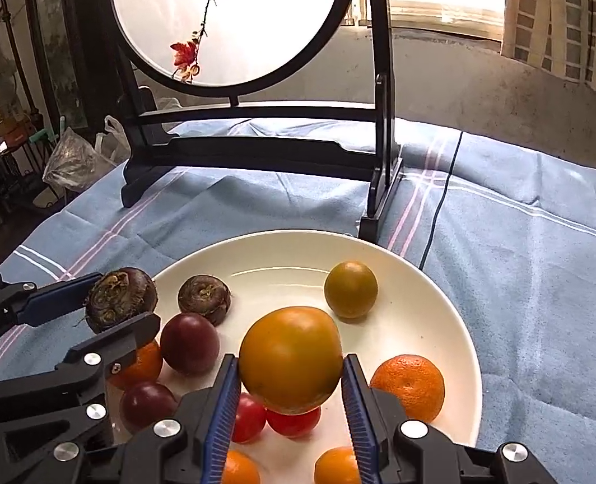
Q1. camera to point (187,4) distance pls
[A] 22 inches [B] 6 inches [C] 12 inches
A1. C

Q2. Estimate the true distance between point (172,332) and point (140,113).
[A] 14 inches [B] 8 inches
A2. A

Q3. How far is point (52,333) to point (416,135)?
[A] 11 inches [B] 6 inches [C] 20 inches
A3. C

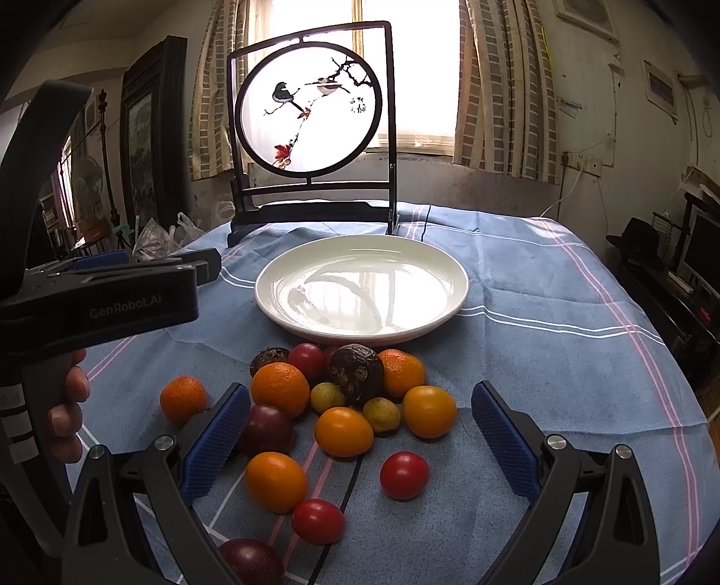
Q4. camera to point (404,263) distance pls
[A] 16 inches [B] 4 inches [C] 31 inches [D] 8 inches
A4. A

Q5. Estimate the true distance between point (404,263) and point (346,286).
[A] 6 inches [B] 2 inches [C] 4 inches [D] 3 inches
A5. C

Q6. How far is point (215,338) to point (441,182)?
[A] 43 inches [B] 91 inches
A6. A

